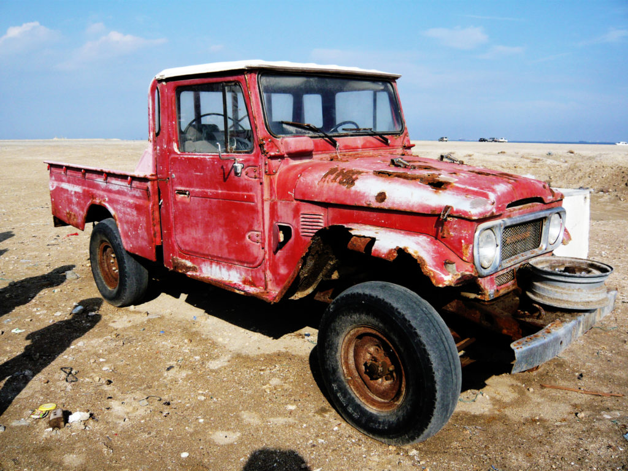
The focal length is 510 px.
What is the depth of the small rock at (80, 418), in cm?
278.9
